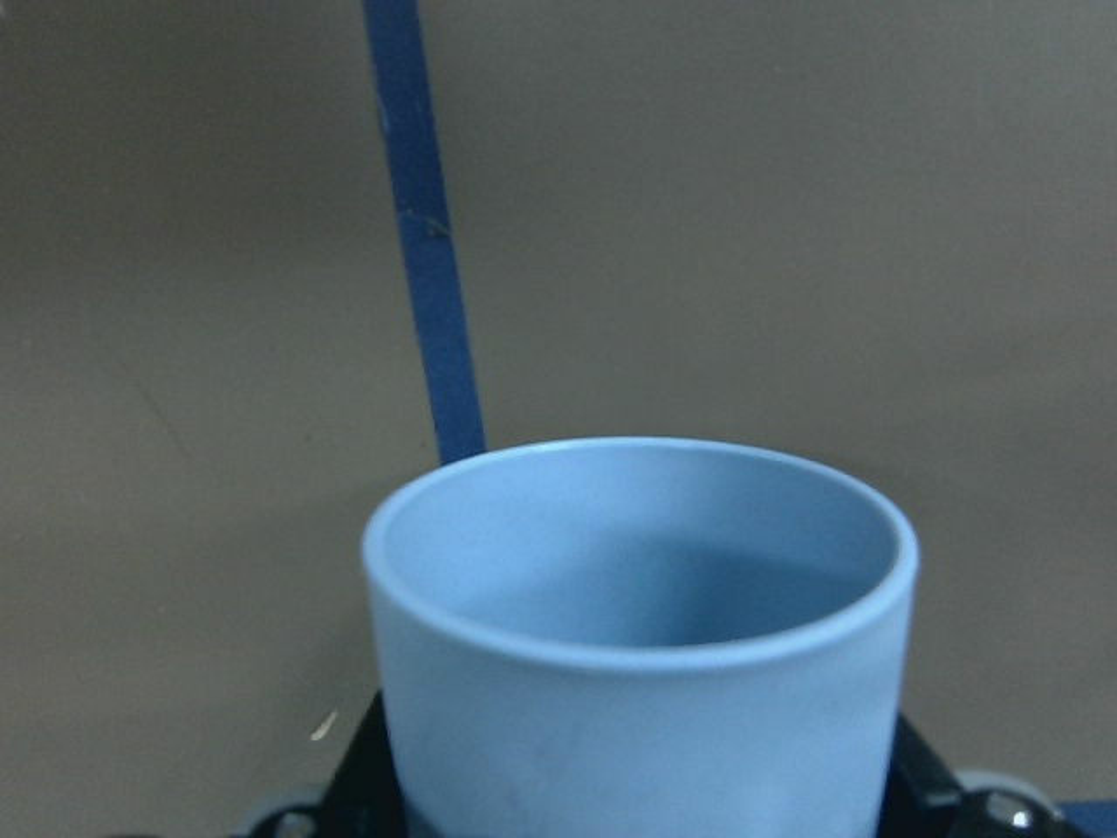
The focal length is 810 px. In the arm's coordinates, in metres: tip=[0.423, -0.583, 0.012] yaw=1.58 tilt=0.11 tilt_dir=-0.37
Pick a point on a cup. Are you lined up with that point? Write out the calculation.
Cup: pixel (641, 636)
Going straight down, the gripper lands at: (620, 668)
Offset right in the image ≈ 0.004 m
Offset up in the image ≈ 0.013 m
Image right, in the arm's axes = (cos(yaw), sin(yaw)) = (cos(1.58), sin(1.58)) = (-0.009, 1.000)
Image up, in the arm's axes = (-sin(yaw), cos(yaw)) = (-1.000, -0.009)
Move = offset right × image right + offset up × image up = 0.004 × (-0.009, 1.000) + 0.013 × (-1.000, -0.009) = (-0.013, 0.004) m
Target = tip + move = (0.423, -0.583) + (-0.013, 0.004) = (0.410, -0.579) m
Distance to move = √((-0.013)² + 0.004²) = 0.014 m
Lined up (within 0.02 m)? 0.014 < 0.02, so yes
